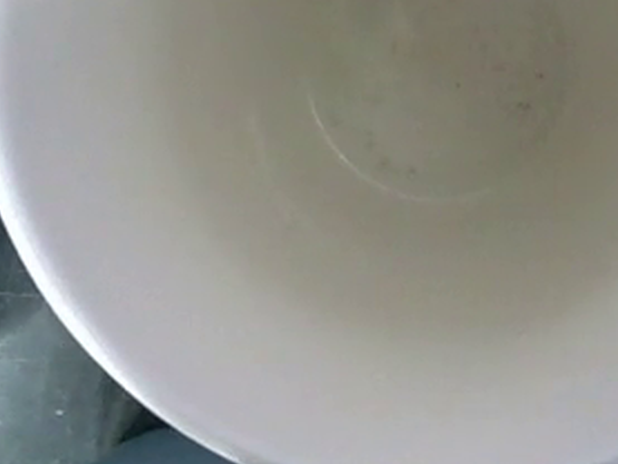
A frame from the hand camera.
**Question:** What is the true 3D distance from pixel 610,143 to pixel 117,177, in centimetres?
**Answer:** It comes to 7.3 centimetres.

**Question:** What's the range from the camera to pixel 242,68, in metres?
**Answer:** Somewhere near 0.134 metres.

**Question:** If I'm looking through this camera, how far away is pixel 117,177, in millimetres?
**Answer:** About 101 millimetres.

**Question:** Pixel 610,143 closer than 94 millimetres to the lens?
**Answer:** no

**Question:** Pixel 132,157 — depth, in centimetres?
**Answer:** Roughly 10.4 centimetres from the viewpoint.

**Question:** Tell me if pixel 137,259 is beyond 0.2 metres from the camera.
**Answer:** no

